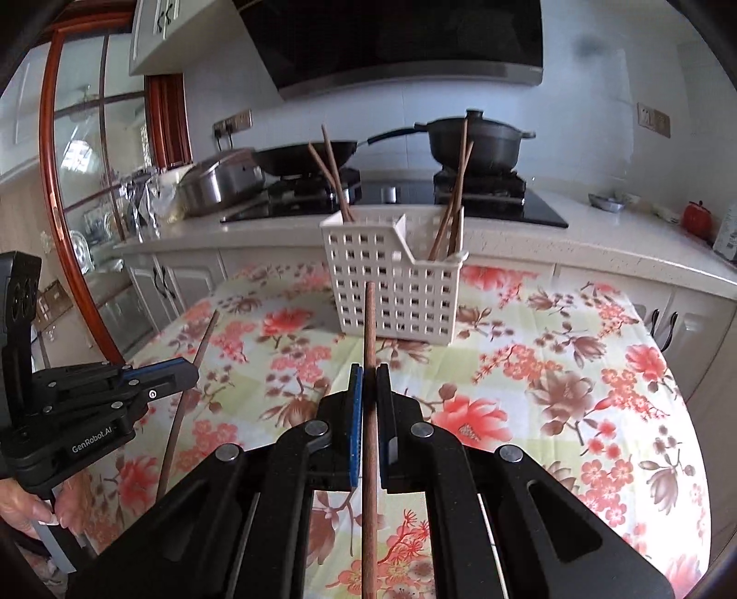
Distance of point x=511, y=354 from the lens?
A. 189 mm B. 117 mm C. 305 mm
C.
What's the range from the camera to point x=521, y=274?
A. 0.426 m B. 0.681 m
A.
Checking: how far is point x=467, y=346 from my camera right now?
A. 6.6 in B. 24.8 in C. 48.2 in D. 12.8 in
D.
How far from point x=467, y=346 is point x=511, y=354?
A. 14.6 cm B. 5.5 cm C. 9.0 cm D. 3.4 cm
B.
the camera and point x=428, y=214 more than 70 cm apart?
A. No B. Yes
A.
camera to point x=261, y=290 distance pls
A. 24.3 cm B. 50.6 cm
B.
